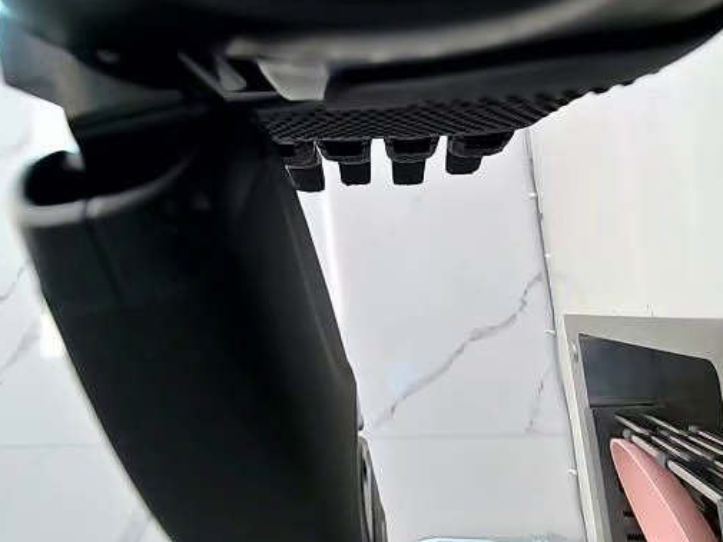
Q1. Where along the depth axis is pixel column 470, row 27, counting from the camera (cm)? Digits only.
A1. 5.1

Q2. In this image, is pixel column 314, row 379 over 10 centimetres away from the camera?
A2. no

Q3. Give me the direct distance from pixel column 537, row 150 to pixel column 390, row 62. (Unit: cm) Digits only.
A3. 64.7

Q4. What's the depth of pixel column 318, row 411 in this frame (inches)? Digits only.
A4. 2.6

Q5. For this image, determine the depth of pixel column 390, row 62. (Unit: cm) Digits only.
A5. 5.5

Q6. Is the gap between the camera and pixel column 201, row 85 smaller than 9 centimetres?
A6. yes

